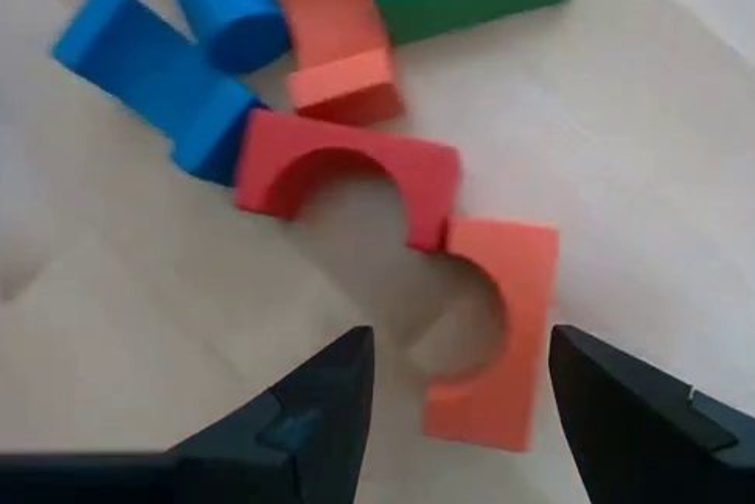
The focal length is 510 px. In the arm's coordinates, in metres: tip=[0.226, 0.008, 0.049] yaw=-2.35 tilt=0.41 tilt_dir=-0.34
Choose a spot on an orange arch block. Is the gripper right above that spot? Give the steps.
Orange arch block: pixel (527, 336)
Where the gripper would land: (484, 321)
Offset right in the image ≈ 0.013 m
Offset up in the image ≈ -0.001 m
Image right, in the arm's axes = (cos(yaw), sin(yaw)) = (cos(-2.35), sin(-2.35)) = (-0.703, -0.711)
Image up, in the arm's axes = (-sin(yaw), cos(yaw)) = (0.711, -0.703)
Move = offset right × image right + offset up × image up = 0.013 × (-0.703, -0.711) + (-0.001) × (0.711, -0.703) = (-0.010, -0.009) m
Goal = tip + move = (0.226, 0.008) + (-0.010, -0.009) = (0.216, -0.001) m
Distance to move = √((-0.010)² + (-0.009)²) = 0.013 m
Lined up (within 0.02 m)? 0.013 < 0.02, so yes
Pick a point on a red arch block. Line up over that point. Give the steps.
Red arch block: pixel (368, 142)
Where the gripper would land: (484, 321)
Offset right in the image ≈ -0.030 m
Offset up in the image ≈ 0.052 m
Image right, in the arm's axes = (cos(yaw), sin(yaw)) = (cos(-2.35), sin(-2.35)) = (-0.703, -0.711)
Image up, in the arm's axes = (-sin(yaw), cos(yaw)) = (0.711, -0.703)
Move = offset right × image right + offset up × image up = -0.030 × (-0.703, -0.711) + 0.052 × (0.711, -0.703) = (0.058, -0.015) m
Goal = tip + move = (0.226, 0.008) + (0.058, -0.015) = (0.284, -0.007) m
Distance to move = √(0.058² + (-0.015)²) = 0.060 m
Already lined up (within 0.02 m)? 0.060 ≥ 0.02, so no
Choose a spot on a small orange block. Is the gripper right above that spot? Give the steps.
Small orange block: pixel (339, 55)
Where the gripper would land: (484, 321)
Offset right in the image ≈ -0.043 m
Offset up in the image ≈ 0.082 m
Image right, in the arm's axes = (cos(yaw), sin(yaw)) = (cos(-2.35), sin(-2.35)) = (-0.703, -0.711)
Image up, in the arm's axes = (-sin(yaw), cos(yaw)) = (0.711, -0.703)
Move = offset right × image right + offset up × image up = -0.043 × (-0.703, -0.711) + 0.082 × (0.711, -0.703) = (0.089, -0.027) m
Goal = tip + move = (0.226, 0.008) + (0.089, -0.027) = (0.315, -0.019) m
Distance to move = √(0.089² + (-0.027)²) = 0.093 m
Lined up (within 0.02 m)? 0.093 ≥ 0.02, so no
